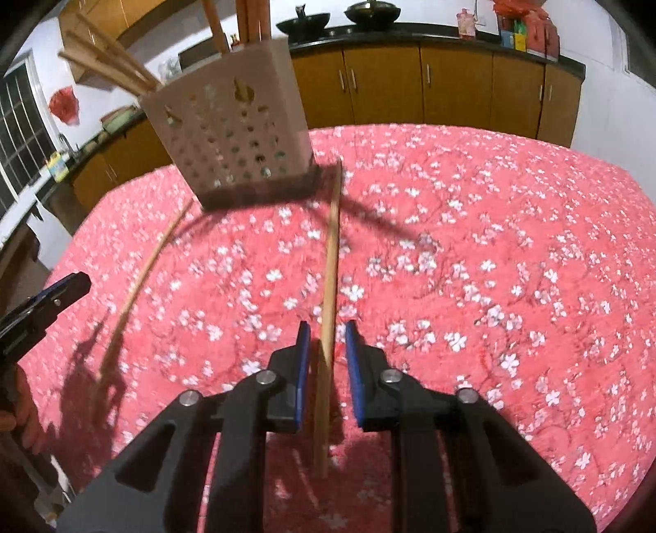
Report the depth value at the pale perforated utensil holder at (238, 135). (in centimeters) No need to be exact. 18 cm
Report the depth value at the surface at (537, 190). (in centimeters) No need to be exact. 18 cm
Report the depth value at the surface at (438, 260). (in centimeters) No need to be exact. 15 cm
Report the depth value at the table at (492, 246). (in centimeters) No need to be exact. 15 cm
Report the depth value at the surface at (360, 347). (in centimeters) No need to be exact. 10 cm
Report the depth value at the surface at (133, 399). (in centimeters) No need to be exact. 12 cm
depth of the surface at (166, 397)
(in centimeters) No need to be exact. 12 cm
